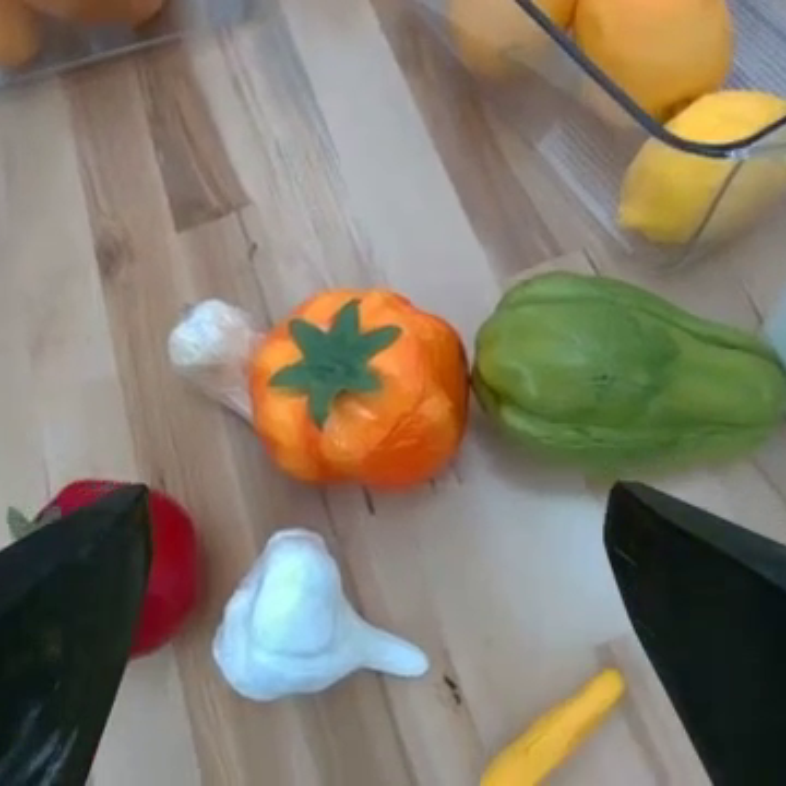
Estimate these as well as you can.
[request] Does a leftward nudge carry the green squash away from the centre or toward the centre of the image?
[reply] Toward the centre
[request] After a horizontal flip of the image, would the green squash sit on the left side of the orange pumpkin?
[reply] Yes
